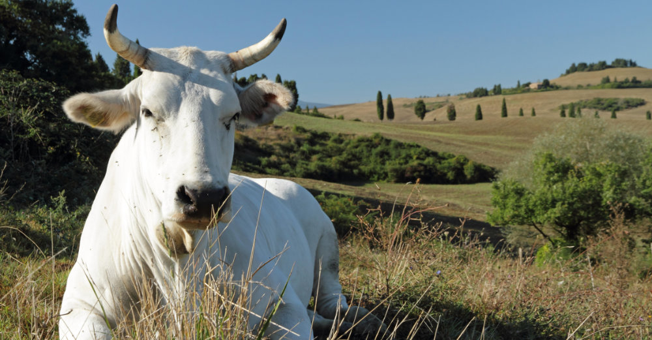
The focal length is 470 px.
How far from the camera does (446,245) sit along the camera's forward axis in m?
6.70

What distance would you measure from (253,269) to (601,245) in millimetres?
13583

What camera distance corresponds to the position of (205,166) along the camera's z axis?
227 centimetres

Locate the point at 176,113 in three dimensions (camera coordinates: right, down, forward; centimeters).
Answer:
(-79, -30, 250)

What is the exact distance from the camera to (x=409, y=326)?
4.17 m

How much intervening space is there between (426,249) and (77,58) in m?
14.1

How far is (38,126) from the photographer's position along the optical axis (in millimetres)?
10609

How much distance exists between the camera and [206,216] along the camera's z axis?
2189mm

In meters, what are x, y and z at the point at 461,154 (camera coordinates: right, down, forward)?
(15.38, -1.78, 53.44)

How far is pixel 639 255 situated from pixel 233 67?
1820 cm

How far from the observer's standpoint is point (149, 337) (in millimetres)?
2176

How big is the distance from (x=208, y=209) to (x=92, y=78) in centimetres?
1550

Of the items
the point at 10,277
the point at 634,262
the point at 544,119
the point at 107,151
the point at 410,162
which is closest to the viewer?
the point at 10,277

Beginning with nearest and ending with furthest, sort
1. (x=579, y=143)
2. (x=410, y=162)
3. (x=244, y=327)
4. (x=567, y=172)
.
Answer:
(x=244, y=327)
(x=567, y=172)
(x=579, y=143)
(x=410, y=162)

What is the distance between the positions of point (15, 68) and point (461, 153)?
47215 millimetres

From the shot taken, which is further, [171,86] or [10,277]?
[10,277]

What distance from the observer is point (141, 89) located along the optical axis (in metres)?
2.72

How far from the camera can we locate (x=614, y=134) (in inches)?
1235

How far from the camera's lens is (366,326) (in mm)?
3631

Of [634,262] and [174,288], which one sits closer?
[174,288]

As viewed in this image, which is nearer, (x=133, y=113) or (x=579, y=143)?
(x=133, y=113)

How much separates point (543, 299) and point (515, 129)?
234 feet

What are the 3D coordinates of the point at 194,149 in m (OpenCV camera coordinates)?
(-0.65, -0.10, 2.33)
